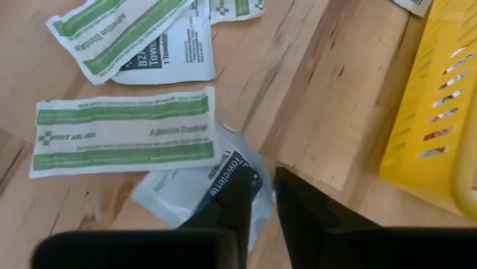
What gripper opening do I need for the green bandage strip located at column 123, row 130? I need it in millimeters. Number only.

34

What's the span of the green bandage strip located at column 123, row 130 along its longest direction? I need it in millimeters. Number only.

80

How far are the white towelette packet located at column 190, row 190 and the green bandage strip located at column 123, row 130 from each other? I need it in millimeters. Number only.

41

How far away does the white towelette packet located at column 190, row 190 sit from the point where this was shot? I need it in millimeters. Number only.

109

